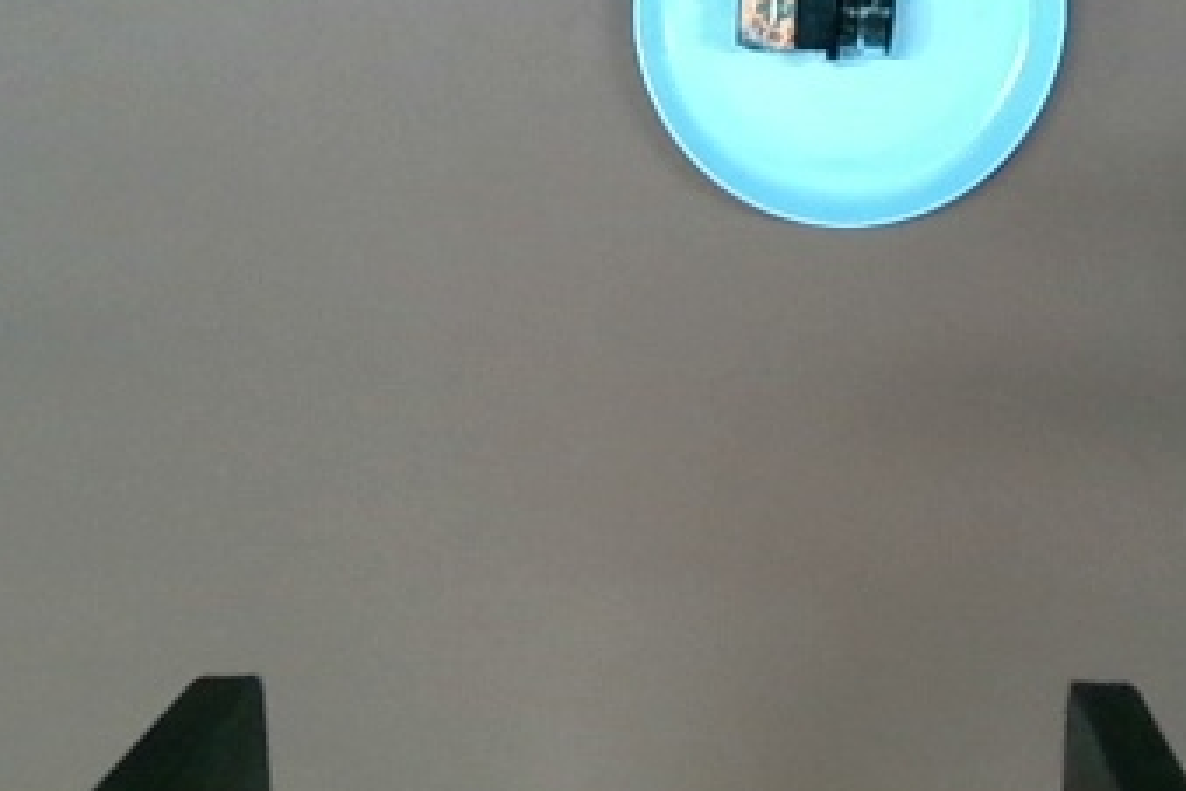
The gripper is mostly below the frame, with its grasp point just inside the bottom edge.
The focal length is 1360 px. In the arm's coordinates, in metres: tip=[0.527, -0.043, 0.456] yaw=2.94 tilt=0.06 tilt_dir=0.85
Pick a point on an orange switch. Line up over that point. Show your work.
Orange switch: at (813, 15)
Spot straight below the gripper: (763, 234)
Gap right in the picture ≈ 0.024 m
Gap up in the picture ≈ 0.098 m
Picture right, in the arm's axes = (cos(yaw), sin(yaw)) = (cos(2.94), sin(2.94)) = (-0.980, 0.200)
Picture up, in the arm's axes = (-sin(yaw), cos(yaw)) = (-0.200, -0.980)
Move = gap right * picture right + gap up * picture up = 0.024 * (-0.980, 0.200) + 0.098 * (-0.200, -0.980) = (-0.043, -0.091) m
New position = tip + move = (0.527, -0.043) + (-0.043, -0.091) = (0.484, -0.134) m
Length of the move = sqrt((-0.043)^2 + (-0.091)^2) = 0.101 m
Lined up before moving (within 0.02 m)? 0.101 >= 0.02, so no
